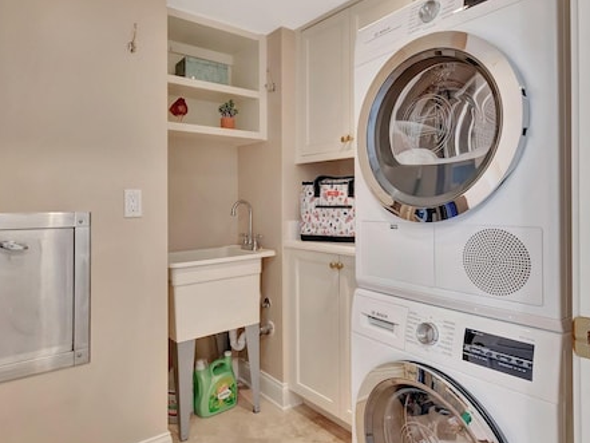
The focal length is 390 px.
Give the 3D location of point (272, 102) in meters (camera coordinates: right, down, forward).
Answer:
(-0.14, -0.74, 2.42)

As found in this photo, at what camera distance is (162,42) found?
1818 millimetres

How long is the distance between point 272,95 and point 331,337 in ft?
4.81

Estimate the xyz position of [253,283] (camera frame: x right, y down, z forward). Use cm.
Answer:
(-24, 35, 230)

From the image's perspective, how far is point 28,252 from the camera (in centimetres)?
153

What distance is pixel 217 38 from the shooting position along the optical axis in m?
2.39

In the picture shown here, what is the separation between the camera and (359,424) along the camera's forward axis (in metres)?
1.33

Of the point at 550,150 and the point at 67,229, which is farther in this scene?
the point at 67,229

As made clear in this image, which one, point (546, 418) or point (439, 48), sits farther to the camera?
point (439, 48)

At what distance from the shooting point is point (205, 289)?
211 cm

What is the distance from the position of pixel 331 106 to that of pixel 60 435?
198cm

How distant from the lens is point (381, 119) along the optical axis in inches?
50.9

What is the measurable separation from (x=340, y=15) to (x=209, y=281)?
1.61m

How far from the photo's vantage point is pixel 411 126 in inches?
47.8

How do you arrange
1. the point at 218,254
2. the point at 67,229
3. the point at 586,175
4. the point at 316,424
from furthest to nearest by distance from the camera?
the point at 218,254 → the point at 316,424 → the point at 67,229 → the point at 586,175

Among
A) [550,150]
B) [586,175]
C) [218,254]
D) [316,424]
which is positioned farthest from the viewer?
[218,254]

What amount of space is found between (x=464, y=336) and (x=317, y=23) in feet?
6.27

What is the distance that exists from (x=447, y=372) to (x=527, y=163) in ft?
1.91

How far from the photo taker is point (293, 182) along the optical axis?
2.42 meters

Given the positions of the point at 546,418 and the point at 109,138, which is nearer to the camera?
the point at 546,418

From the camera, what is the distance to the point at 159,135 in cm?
184

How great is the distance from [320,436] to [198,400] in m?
0.71

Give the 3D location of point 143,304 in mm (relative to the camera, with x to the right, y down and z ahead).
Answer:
(-696, 379, 1823)
